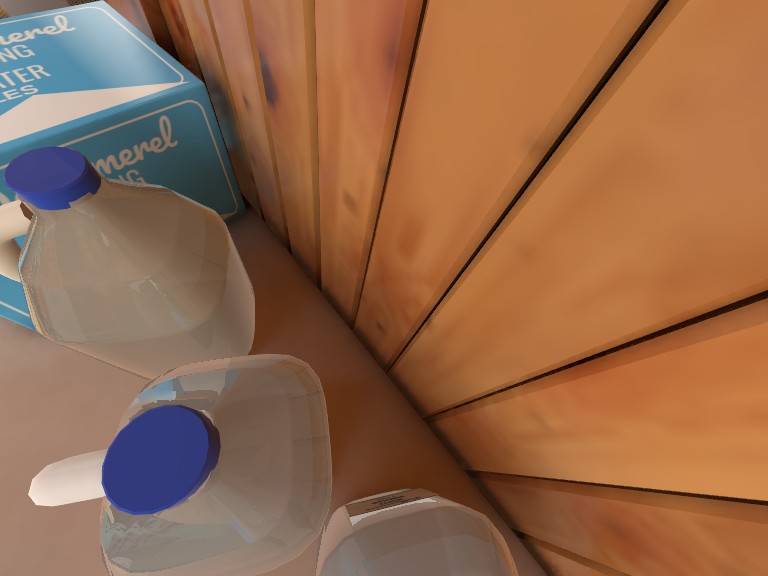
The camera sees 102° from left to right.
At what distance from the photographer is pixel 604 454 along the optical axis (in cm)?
18.7

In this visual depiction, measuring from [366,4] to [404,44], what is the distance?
0.093 feet

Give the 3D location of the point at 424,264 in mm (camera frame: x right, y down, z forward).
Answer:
(30, -17, 228)

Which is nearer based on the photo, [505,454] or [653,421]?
[653,421]

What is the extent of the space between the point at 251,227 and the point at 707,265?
20.43 inches

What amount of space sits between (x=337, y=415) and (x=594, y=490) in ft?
0.887

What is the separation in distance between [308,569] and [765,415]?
0.385 meters

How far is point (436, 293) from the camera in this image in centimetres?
23.9

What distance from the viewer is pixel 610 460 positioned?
18.5 cm

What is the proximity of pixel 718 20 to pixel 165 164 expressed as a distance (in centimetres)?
44.7

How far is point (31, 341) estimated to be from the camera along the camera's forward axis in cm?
37.5

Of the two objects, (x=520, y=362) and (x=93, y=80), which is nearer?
(x=520, y=362)

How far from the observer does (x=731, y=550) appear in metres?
0.153

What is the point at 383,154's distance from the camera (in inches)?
7.95

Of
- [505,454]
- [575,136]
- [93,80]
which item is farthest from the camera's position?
[93,80]

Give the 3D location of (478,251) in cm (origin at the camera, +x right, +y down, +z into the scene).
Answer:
(5.9, -2.3, 19.4)

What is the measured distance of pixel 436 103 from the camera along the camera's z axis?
14.9cm

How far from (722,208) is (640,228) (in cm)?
2.1

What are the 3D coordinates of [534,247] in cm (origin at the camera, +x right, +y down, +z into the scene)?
(7.2, -1.9, 14.9)

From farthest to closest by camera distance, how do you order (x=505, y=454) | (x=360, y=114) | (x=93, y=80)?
(x=93, y=80) → (x=505, y=454) → (x=360, y=114)

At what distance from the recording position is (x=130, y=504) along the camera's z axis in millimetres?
124

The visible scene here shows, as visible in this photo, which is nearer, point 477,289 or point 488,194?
point 488,194

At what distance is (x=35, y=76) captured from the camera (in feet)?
0.982
